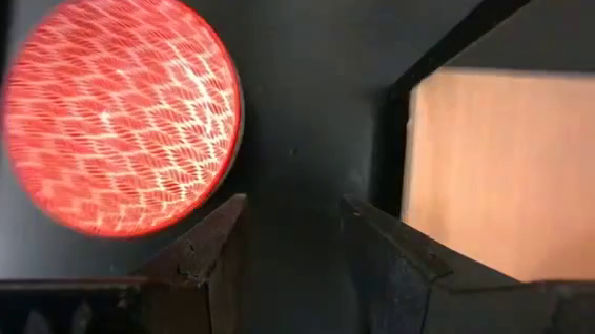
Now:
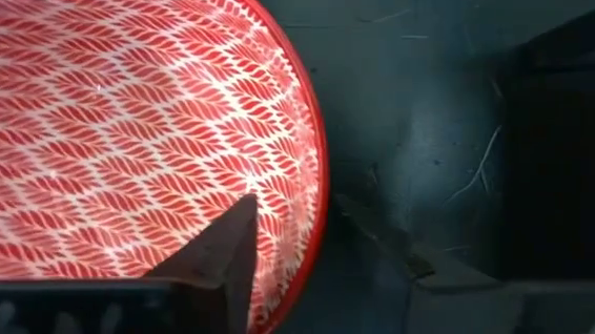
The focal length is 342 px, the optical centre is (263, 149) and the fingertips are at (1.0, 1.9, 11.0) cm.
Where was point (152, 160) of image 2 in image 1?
[146, 121]
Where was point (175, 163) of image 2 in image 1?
[160, 124]
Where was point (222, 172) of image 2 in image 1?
[190, 134]
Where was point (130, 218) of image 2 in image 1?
[126, 157]
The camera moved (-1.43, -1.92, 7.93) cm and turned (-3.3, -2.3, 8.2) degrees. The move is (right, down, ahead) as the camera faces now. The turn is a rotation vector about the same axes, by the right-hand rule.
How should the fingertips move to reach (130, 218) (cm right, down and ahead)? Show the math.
In image 1: (126, 157)
Lens distortion: small
With the camera's turn undone = (126, 157) rotated by (3.3, 2.3, -8.2) degrees = (143, 156)
Shift in y = 156 - 218 = -62 px
Pixels from centre = 156 - 149 = 7 px
Depth = (focal length * move down - pixels from centre * move ahead) / shift = (342 * (-1.92) - 7 * 7.93) / (-62) = (-656.64 - 55.51) / (-62) = -712.15 / (-62) = 11.5 cm
Right of the camera = (x - centre x) * depth / focal length = (130 - 263) * 11.5 / 342 = -4.5 cm
Down from the camera = (y - centre y) * depth / focal length = (218 - 149) * 11.5 / 342 = 2.3 cm
From the fingertips = (right, down, depth) - fingertips = (-4.5, 2.3, 11.5) - (1.0, 1.9, 11.0) = (-5.5, 0.4, 0.5) cm
Would closing now pinch that exact spot? no
